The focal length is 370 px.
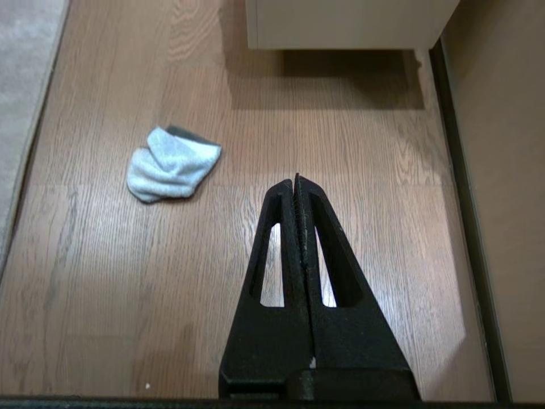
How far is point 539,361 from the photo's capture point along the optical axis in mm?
536

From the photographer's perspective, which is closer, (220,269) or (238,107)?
(220,269)

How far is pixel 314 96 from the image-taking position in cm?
83.2

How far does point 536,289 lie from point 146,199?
68.3cm

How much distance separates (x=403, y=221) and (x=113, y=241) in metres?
0.575

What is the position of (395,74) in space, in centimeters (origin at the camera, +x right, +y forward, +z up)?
(28.7, 86.5, 30.7)

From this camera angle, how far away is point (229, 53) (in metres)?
0.869

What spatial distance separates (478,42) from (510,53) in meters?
0.104

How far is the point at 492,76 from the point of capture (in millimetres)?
650

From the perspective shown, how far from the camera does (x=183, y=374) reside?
2.075 ft

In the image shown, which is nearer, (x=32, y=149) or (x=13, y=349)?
(x=13, y=349)

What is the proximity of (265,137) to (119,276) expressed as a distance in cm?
40.9

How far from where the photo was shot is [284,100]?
0.827 m

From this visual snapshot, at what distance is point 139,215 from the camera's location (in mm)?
727

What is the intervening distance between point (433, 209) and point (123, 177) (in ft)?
2.109

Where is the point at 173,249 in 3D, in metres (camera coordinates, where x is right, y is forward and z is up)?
(-0.195, 0.706, -0.085)

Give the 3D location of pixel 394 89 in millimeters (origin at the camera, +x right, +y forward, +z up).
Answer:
(279, 850, 268)

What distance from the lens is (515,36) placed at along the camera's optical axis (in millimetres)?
591

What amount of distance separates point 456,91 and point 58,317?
90.4cm

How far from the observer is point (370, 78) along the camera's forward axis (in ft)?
2.813

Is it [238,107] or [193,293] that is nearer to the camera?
[193,293]
